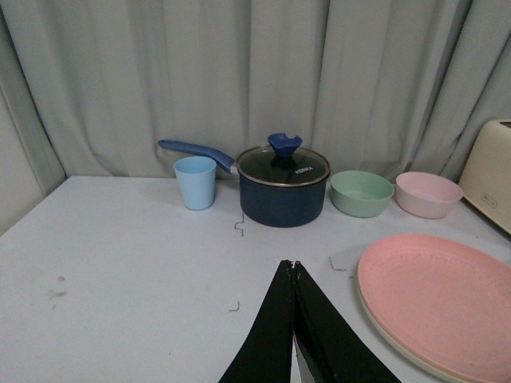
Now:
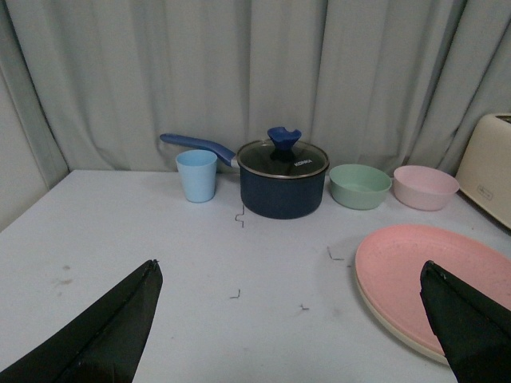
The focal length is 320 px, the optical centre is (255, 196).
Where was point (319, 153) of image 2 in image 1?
[320, 160]
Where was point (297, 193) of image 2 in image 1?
[298, 201]
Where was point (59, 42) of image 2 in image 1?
[55, 47]
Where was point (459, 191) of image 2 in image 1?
[463, 199]
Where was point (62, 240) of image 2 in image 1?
[57, 249]
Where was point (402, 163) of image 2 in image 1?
[405, 169]
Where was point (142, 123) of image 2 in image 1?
[140, 129]
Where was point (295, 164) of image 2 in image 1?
[295, 172]
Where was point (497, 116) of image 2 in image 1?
[501, 123]
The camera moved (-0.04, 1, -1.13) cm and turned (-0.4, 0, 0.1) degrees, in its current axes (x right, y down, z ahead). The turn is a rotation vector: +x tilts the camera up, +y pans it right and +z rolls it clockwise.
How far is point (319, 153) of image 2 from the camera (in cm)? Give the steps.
Match in image 1: (320, 160)
Lens distortion: small
With the camera's turn undone = (320, 160) rotated by (0.4, 0, -0.1) degrees = (320, 158)
Disparity in y = 158 - 153 = 5 px, too small to triangulate
Depth ≈ 60.8 cm
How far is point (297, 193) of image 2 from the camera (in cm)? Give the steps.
Match in image 1: (298, 201)
Lens distortion: small
With the camera's turn undone = (298, 201) rotated by (0.4, 0, -0.1) degrees = (298, 199)
Disparity in y = 199 - 193 = 6 px, too small to triangulate
Depth ≈ 54.7 cm
